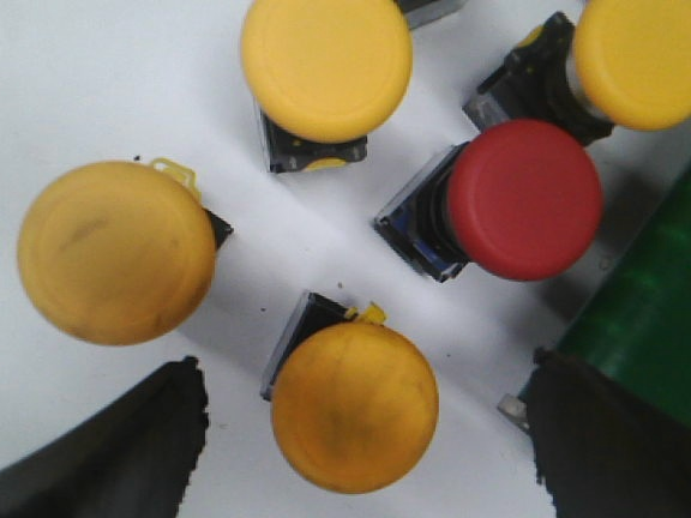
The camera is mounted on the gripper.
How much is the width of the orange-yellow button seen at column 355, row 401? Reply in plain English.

The real width of the orange-yellow button seen at column 355, row 401 is roughly 0.037m.

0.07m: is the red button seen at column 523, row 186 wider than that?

No

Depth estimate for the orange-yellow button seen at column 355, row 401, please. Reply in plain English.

The distance from the camera to the orange-yellow button seen at column 355, row 401 is 0.131m.

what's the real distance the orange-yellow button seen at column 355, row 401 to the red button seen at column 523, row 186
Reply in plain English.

The distance separating the orange-yellow button seen at column 355, row 401 and the red button seen at column 523, row 186 is roughly 0.063m.

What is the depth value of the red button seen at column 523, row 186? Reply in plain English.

The estimated depth of the red button seen at column 523, row 186 from the camera is 0.138m.

